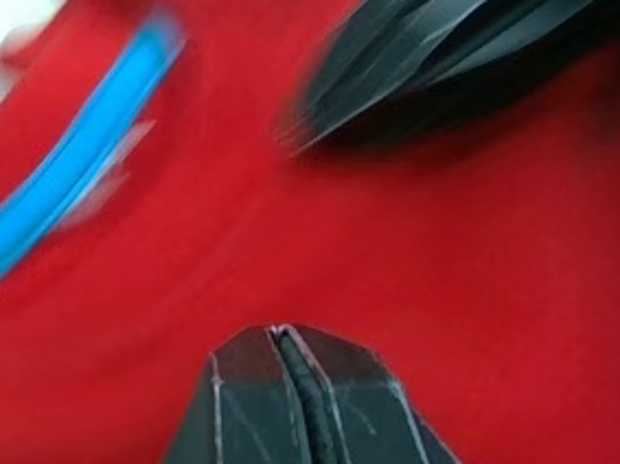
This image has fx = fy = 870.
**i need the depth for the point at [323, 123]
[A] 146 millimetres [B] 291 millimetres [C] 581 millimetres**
[A] 146 millimetres

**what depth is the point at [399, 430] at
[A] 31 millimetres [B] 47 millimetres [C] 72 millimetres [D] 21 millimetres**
[C] 72 millimetres

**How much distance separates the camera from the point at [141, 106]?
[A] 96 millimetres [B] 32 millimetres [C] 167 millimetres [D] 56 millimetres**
[C] 167 millimetres

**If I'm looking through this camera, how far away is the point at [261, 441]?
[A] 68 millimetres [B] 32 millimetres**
[A] 68 millimetres

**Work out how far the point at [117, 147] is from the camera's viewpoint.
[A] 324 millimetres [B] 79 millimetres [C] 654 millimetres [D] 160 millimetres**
[D] 160 millimetres

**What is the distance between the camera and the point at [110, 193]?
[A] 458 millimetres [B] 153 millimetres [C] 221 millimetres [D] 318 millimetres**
[B] 153 millimetres

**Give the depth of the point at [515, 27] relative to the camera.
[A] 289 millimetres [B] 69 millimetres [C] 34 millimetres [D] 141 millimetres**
[D] 141 millimetres

